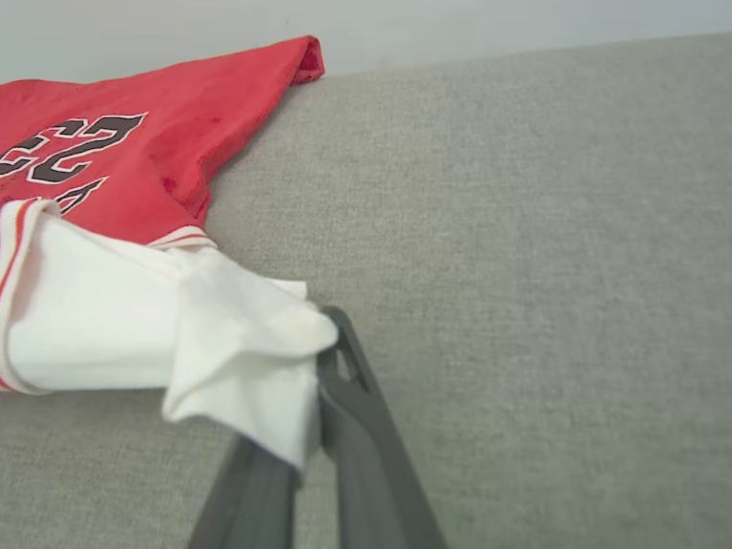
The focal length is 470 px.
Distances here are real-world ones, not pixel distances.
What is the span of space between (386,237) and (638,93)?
154 mm

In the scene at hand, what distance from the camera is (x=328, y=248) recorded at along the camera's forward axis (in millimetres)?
194

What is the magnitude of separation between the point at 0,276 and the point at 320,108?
200mm

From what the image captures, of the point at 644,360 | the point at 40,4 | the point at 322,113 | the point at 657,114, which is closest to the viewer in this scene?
the point at 644,360

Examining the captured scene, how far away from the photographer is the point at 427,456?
13.8cm

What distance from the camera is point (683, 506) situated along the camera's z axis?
0.13 meters

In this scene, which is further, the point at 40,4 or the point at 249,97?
the point at 40,4

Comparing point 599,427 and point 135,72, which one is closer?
point 599,427

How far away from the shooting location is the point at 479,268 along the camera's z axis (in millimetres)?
180

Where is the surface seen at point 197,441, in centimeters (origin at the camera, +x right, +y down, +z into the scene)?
(-5.6, 5.5, 14.6)

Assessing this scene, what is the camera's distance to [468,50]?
47.0cm

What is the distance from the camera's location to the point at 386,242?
0.632 feet

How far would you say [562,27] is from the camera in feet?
1.48

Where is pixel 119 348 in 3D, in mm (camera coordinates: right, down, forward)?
(-60, 18, 107)

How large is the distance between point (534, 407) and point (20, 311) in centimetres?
14.7

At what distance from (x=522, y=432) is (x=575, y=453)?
1.5 cm

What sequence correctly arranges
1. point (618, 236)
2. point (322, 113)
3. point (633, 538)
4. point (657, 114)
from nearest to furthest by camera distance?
point (633, 538), point (618, 236), point (657, 114), point (322, 113)

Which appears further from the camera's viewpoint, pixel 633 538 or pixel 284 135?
pixel 284 135

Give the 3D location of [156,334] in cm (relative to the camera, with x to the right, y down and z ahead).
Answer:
(-5.1, 1.5, 10.9)

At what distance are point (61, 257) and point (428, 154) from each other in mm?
167

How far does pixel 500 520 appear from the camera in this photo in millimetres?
127

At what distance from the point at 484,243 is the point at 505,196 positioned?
0.094ft

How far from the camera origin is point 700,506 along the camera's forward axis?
0.413 feet
